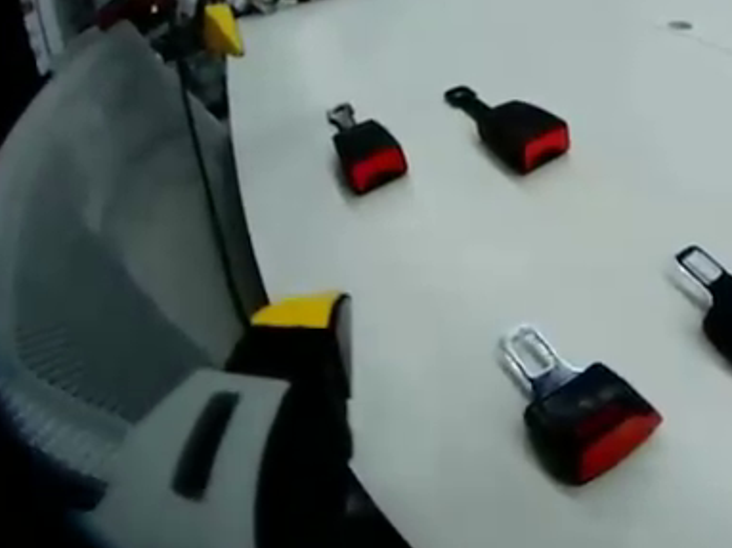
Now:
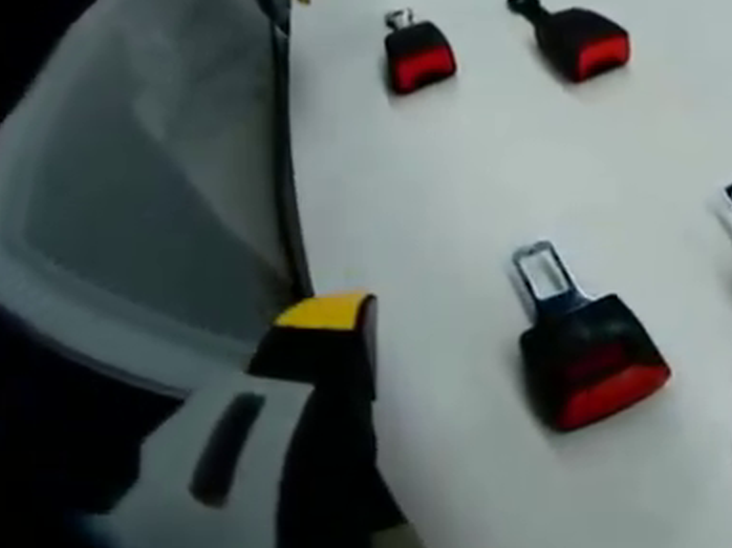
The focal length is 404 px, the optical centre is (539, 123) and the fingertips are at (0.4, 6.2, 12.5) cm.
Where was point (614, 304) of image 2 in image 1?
[600, 370]
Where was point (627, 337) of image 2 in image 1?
[620, 394]
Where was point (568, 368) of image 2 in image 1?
[576, 427]
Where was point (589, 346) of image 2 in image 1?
[589, 407]
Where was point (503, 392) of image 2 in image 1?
[516, 460]
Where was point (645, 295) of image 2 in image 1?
[622, 358]
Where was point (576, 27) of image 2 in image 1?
[516, 120]
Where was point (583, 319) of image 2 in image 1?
[577, 387]
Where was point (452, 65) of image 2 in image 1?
[403, 165]
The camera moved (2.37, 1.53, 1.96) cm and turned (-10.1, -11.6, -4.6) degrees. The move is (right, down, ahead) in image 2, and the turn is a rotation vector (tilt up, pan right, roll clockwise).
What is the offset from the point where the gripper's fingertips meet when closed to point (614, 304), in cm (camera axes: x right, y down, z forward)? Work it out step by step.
Match in image 1: (600, 370)
Lens distortion: noticeable, but triangulation still works here
Corrected for the turn = (600, 370) rotated by (10.1, 11.6, 4.6) degrees = (661, 296)
Disparity in x = 661 - 614 = 47 px
Pixels from centre = 661 - 539 = 122 px
Depth = (focal length * move right - pixels from centre * move ahead) / disparity = (404 * 2.37 - 122 * 1.96) / 47 = (957.48 - 239.12) / 47 = 718.36 / 47 = 15.3 cm
Right of the camera ~ 3.1 cm
Down from the camera ~ 7.5 cm
Offset = (right, down, depth) - fingertips = (3.1, 7.5, 15.3) - (0.4, 6.2, 12.5) = (2.7, 1.3, 2.8) cm
Would the fingertips close on that exact spot? no
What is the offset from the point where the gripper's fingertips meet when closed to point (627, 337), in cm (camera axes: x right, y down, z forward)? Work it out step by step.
Match in image 1: (620, 394)
Lens distortion: noticeable, but triangulation still works here
Corrected for the turn = (620, 394) rotated by (10.1, 11.6, 4.6) degrees = (678, 320)
Disparity in x = 678 - 627 = 51 px
Pixels from centre = 678 - 539 = 139 px
Depth = (focal length * move right - pixels from centre * move ahead) / disparity = (404 * 2.37 - 139 * 1.96) / 51 = (957.48 - 272.44) / 51 = 685.04 / 51 = 13.4 cm
Right of the camera ~ 3.3 cm
Down from the camera ~ 8.0 cm
Offset = (right, down, depth) - fingertips = (3.3, 8.0, 13.4) - (0.4, 6.2, 12.5) = (2.9, 1.8, 0.9) cm
Would the fingertips close on that exact spot? no
